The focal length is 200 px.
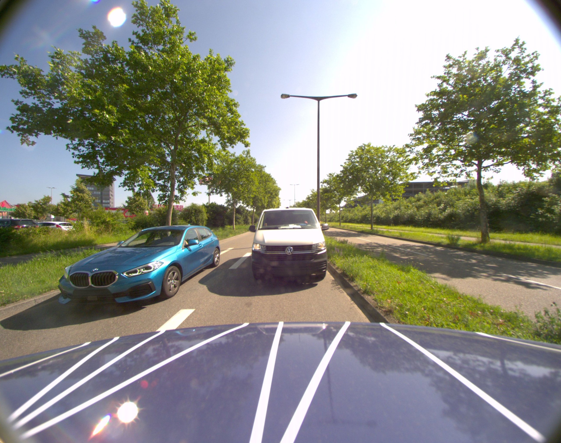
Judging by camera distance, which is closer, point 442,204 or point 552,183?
point 552,183

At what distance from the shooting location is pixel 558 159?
8.16m

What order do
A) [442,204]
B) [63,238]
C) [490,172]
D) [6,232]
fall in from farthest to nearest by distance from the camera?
[442,204] → [490,172] → [63,238] → [6,232]

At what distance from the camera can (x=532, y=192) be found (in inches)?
770

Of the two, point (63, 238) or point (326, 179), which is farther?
point (326, 179)

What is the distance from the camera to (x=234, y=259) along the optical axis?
868cm

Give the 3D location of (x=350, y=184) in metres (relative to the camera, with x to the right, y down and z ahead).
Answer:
(9.08, -5.13, 25.79)

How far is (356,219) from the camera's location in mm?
61959

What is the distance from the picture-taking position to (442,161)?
43.1 feet

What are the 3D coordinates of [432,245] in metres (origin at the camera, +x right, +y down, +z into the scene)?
(9.60, 1.38, 12.49)

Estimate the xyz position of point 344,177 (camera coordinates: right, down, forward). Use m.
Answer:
(8.01, -5.96, 25.29)

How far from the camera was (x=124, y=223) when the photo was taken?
1722cm

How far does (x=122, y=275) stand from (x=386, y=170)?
27396 millimetres

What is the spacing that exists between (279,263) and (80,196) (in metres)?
26.4

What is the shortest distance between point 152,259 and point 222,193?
68.0 feet

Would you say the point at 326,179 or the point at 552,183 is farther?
the point at 326,179

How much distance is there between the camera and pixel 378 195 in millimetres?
26865

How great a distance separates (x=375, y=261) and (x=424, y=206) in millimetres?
38315

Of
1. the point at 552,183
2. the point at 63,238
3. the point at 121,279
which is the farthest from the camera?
the point at 552,183

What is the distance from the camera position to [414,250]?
430 inches

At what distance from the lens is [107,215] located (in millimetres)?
16288

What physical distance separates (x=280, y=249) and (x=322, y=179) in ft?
129

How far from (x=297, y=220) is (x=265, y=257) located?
7.38 feet
